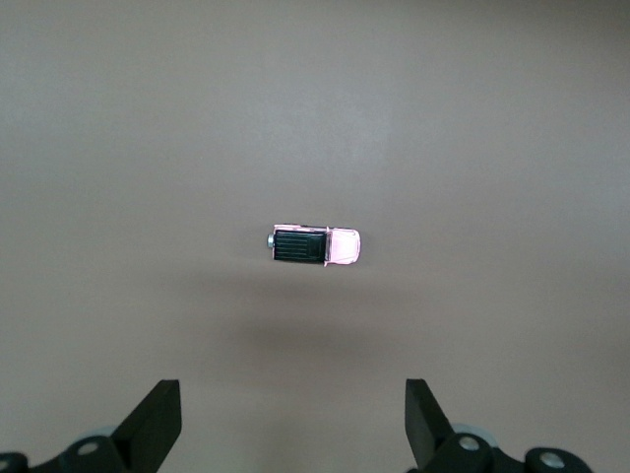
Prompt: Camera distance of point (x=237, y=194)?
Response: The depth is 22.0 in.

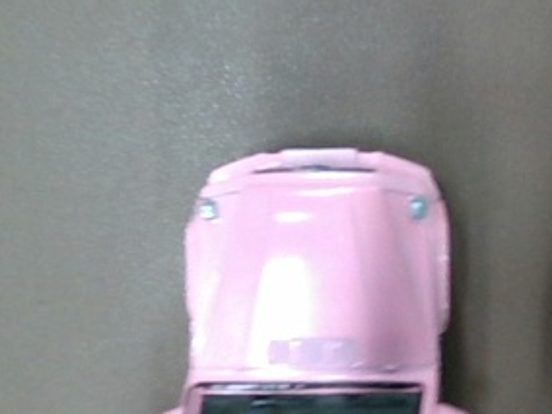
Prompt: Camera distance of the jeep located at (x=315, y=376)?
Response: The depth is 5.4 in.

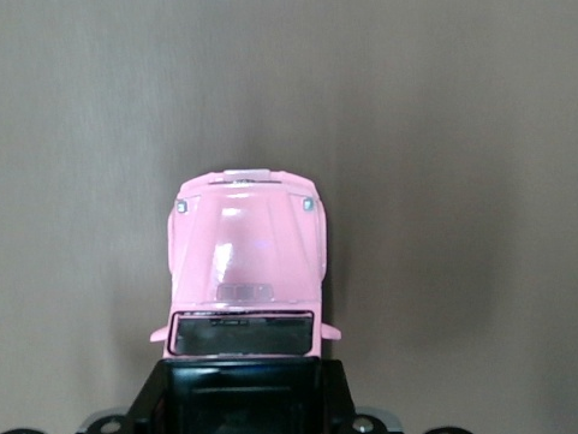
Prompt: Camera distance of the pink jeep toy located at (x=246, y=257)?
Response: The depth is 5.5 in.

